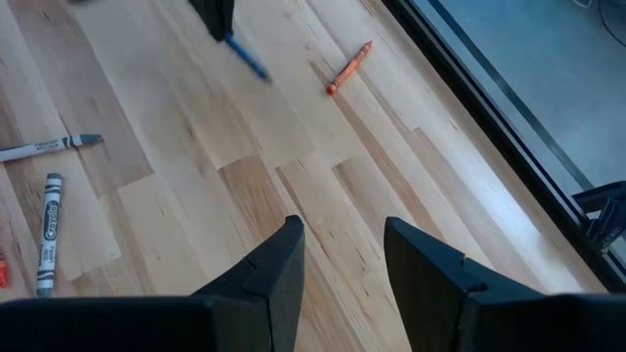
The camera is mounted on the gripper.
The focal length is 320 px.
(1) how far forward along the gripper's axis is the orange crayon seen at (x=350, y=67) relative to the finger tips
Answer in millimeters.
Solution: ~258mm
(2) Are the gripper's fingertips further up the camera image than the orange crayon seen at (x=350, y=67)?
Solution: no
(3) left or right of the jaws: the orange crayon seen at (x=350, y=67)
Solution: right
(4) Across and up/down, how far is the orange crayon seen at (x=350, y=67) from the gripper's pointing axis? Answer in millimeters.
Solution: right by 22mm, up by 45mm
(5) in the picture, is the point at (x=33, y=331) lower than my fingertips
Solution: yes
